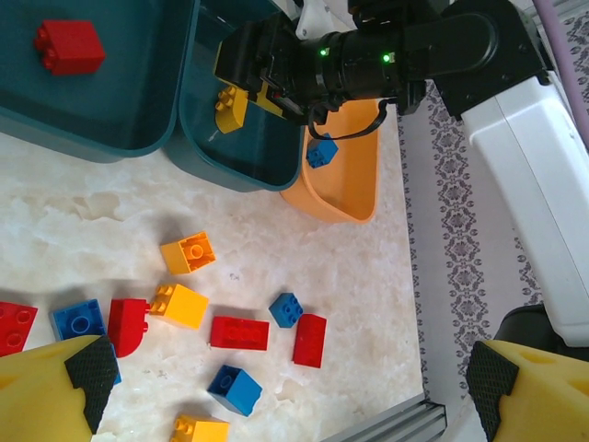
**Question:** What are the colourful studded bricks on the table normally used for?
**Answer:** They are toy bricks that are normally snapped together to build things.

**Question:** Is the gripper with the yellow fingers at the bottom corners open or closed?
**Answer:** It is open.

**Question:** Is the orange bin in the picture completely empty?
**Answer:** No, there is a blue brick in the orange bin.

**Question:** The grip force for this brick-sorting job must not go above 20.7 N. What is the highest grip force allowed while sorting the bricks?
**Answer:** The highest grip force allowed is 20.7 N.

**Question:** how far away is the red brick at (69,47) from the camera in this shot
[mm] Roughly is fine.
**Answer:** 298 millimetres

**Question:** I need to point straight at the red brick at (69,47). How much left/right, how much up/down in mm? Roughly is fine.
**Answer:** left 185 millimetres, up 73 millimetres

